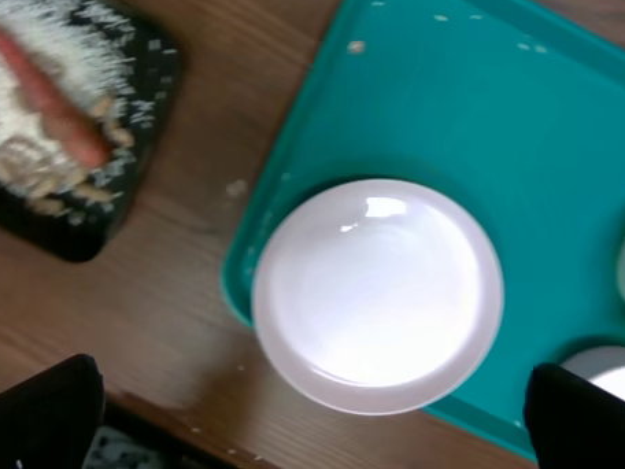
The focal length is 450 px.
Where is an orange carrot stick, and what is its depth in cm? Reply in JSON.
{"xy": [69, 126], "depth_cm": 31.9}
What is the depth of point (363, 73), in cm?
31.7
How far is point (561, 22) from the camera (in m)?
0.290
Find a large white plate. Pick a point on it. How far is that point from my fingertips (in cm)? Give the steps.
Where the fingertips would meet: pixel (310, 381), depth ≈ 9.5 cm
Large white plate: pixel (378, 277), depth ≈ 35.1 cm
Ahead = object depth − fingertip depth = 35.1 − 9.5 = 25.6 cm
Right of the fingertips ≈ 5.1 cm
Down from the fingertips ≈ 0.9 cm
Total distance = √(ahead² + right² + down²) = √(25.6² + 5.1² + 0.9²) = 26.1 cm
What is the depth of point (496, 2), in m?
0.292
